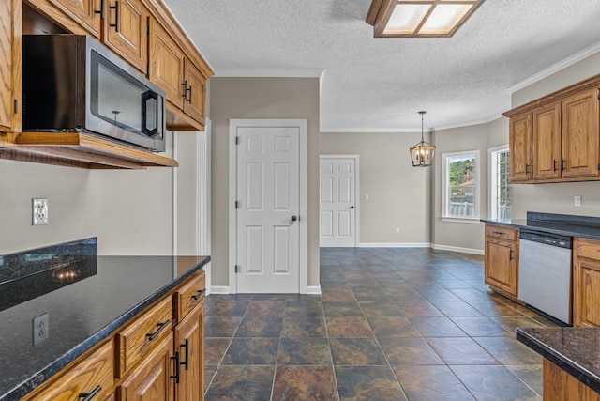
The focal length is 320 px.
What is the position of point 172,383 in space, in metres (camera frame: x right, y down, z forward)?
(-0.51, 0.73, 1.29)

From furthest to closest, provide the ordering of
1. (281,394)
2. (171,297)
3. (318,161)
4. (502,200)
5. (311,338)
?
1. (502,200)
2. (318,161)
3. (311,338)
4. (281,394)
5. (171,297)

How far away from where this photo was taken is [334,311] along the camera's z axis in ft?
10.9

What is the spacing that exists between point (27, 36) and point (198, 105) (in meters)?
1.40

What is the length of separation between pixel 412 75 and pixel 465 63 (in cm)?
60

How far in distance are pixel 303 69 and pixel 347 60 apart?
1.72 ft

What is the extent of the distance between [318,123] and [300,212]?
1.08 metres

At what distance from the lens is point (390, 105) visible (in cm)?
534

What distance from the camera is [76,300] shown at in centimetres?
108

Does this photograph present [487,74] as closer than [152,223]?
No

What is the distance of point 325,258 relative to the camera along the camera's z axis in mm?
6012

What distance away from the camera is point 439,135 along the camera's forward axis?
6.95 meters

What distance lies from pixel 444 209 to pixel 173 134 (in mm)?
5773

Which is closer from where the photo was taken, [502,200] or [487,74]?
[487,74]

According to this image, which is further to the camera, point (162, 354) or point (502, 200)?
point (502, 200)

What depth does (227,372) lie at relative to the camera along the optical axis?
2188mm

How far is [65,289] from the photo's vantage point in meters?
1.20

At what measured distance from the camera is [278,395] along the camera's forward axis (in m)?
1.94

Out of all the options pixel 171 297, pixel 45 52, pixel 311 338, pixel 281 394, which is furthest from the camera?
pixel 311 338

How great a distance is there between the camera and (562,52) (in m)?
3.32

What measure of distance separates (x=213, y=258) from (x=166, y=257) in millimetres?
2177

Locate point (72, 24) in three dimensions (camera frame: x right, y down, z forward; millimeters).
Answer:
(-868, -669, 1229)

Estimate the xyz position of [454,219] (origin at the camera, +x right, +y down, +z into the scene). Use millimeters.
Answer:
(3193, 388, 6664)
